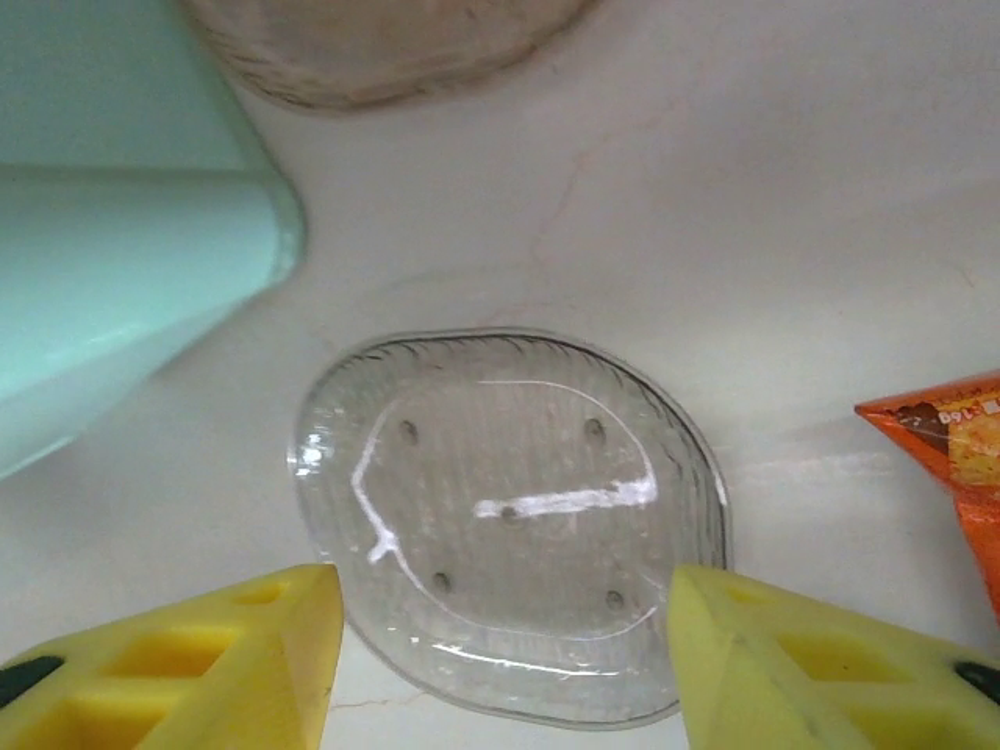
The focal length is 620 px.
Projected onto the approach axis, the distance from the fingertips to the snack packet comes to 33 mm.
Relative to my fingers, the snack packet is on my right.
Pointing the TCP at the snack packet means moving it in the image up.
